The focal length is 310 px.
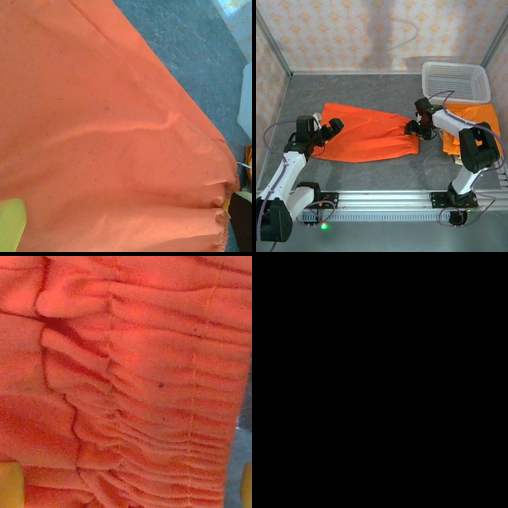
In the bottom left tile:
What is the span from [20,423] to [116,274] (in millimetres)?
52

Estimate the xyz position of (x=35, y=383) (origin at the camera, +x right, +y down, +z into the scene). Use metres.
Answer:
(-0.025, 0.000, 0.087)

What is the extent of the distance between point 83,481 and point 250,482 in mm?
50

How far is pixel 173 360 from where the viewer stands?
7.8 centimetres

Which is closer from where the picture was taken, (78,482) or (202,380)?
(202,380)

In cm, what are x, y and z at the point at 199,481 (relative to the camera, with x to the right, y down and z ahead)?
(2.1, 2.9, 9.1)

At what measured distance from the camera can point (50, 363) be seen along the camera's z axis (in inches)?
3.37

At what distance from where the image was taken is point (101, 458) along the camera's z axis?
0.095 m

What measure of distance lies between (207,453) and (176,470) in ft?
0.033

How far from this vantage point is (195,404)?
82 mm

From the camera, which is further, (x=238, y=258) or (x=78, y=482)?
(x=78, y=482)

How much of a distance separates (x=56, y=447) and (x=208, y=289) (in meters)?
0.063

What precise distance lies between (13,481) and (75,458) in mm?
18

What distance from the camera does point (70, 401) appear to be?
0.091 m

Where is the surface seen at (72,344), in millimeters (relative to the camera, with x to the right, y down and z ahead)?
(-14, -10, 83)

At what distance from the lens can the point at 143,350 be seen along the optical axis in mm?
78

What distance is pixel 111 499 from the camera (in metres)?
0.099

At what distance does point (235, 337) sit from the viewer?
7.5cm

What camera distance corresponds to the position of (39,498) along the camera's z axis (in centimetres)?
10.3

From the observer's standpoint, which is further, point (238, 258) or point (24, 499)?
point (24, 499)

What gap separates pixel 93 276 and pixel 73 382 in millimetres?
29
